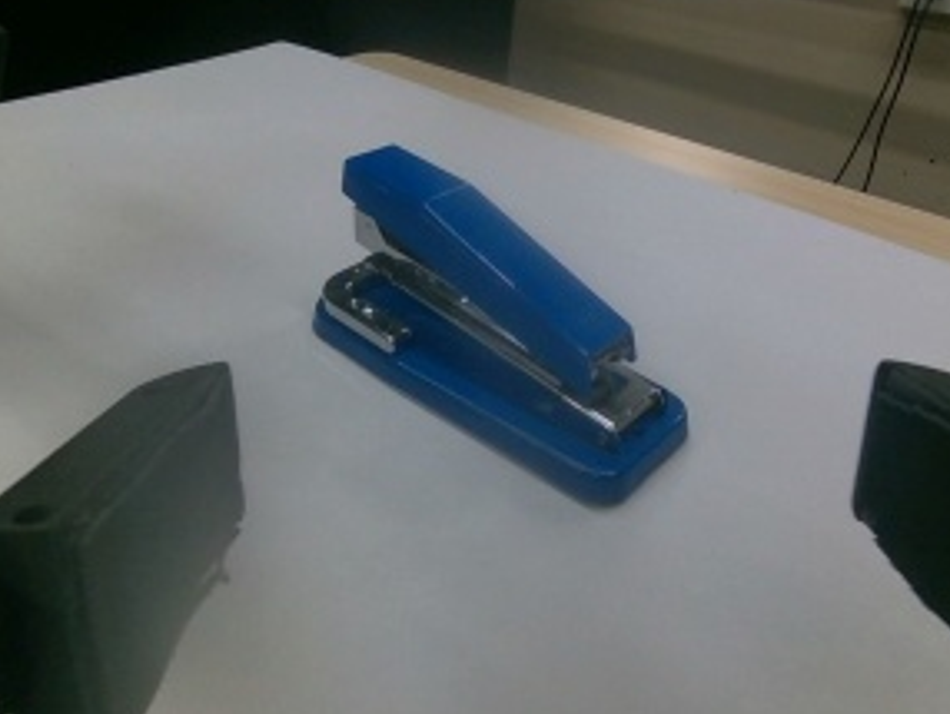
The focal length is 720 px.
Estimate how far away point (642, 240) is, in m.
0.324
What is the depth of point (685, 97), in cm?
143.3
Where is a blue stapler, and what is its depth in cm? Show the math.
Location: (456, 313)
Edge pixels: (357, 235), (674, 447)
Span in the image = √((674 - 357)² + (447 - 235)²) = 381 px
Actual span ≈ 13.0 cm
Depth = focal length · actual span / span in the image = 720 · 13.0 / 381 = 24.6 cm
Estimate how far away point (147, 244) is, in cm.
31.2
